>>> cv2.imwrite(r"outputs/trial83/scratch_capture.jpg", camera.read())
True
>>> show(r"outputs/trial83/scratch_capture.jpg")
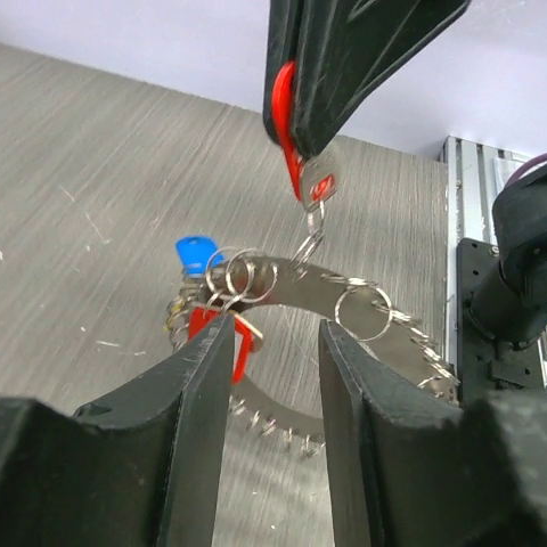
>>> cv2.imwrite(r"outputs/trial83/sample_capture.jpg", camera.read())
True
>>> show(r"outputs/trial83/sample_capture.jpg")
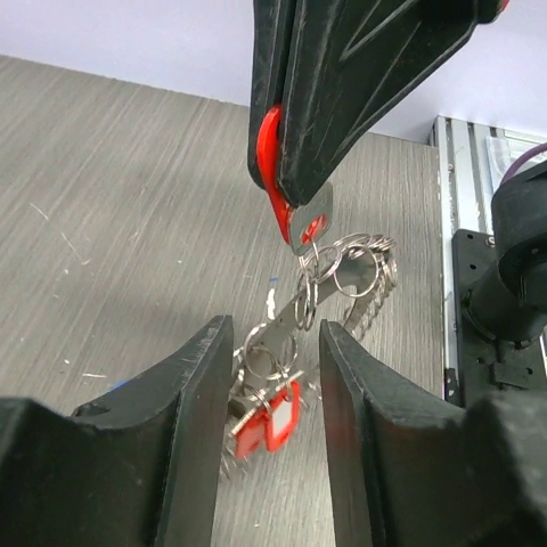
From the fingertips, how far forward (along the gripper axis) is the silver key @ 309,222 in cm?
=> 2 centimeters
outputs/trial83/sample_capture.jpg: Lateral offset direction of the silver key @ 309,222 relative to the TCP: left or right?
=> Right
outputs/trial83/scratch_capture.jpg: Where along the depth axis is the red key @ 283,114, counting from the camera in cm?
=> 13 centimeters
